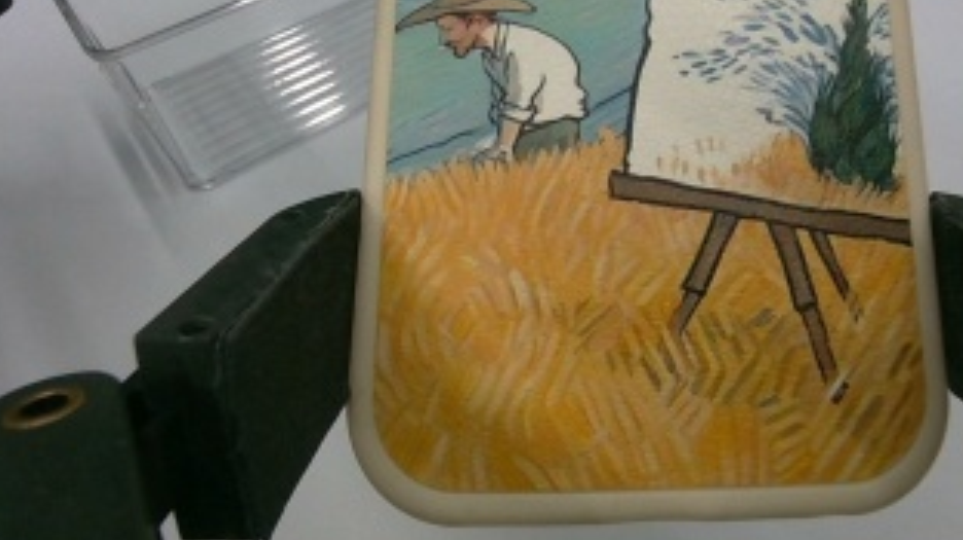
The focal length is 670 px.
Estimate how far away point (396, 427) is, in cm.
8.3
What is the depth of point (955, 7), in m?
0.354
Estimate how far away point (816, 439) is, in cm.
8.1
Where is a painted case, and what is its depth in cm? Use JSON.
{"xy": [649, 350], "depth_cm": 8.2}
